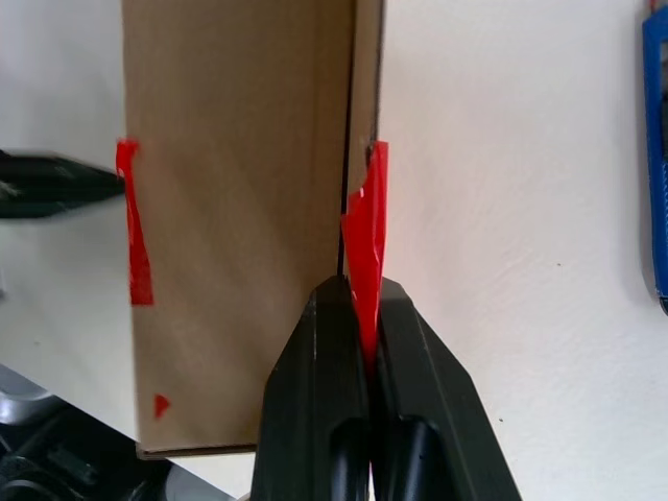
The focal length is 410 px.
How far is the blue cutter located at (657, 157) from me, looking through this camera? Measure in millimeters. 170 millimeters
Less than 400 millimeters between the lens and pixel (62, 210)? yes
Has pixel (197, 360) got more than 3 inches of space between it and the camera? yes
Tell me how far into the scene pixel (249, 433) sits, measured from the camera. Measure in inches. 4.2 inches
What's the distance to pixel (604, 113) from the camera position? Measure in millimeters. 180 millimeters
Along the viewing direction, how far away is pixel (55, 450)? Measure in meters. 0.369 meters
